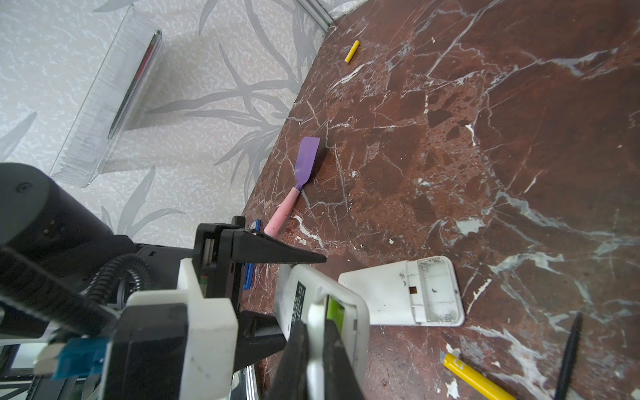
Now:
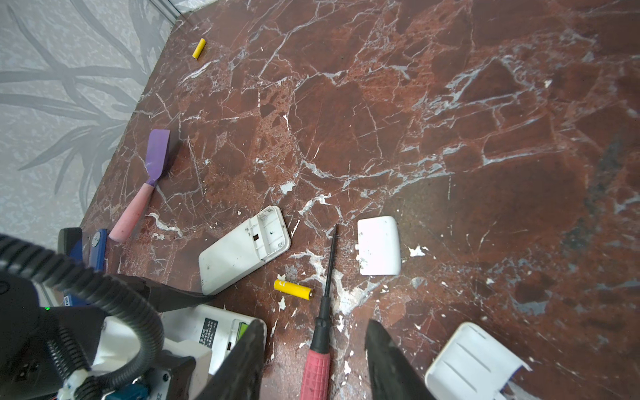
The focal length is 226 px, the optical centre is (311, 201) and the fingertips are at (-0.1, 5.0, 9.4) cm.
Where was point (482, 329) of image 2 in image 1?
out of view
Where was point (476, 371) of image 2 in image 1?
out of view
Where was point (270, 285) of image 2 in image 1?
[433, 353]
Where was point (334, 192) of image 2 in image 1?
[571, 256]
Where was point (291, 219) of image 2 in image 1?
[474, 274]
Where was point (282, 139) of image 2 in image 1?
[463, 157]
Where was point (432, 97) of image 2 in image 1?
out of view
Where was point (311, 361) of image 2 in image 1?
out of view
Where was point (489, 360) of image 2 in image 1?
out of view
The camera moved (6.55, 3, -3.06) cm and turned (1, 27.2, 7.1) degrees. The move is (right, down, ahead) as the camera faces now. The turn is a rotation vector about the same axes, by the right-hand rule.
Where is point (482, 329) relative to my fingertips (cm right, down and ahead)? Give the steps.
In image 1: out of view, so can't triangulate
Depth by eye ≈ 15.2 cm
Right of the camera ≈ 11.5 cm
Down from the camera ≈ 8.1 cm
Offset = (right, down, depth) − fingertips = (11.5, 8.1, 15.2) − (-0.1, 5.0, 9.4) = (11.6, 3.1, 5.8) cm
Between the fingers? no
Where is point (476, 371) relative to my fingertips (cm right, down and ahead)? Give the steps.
In image 1: out of view, so can't triangulate
Depth by eye ≈ 15.2 cm
Right of the camera ≈ 11.2 cm
Down from the camera ≈ 10.7 cm
Offset = (right, down, depth) − fingertips = (11.2, 10.7, 15.2) − (-0.1, 5.0, 9.4) = (11.3, 5.7, 5.8) cm
Between the fingers? no
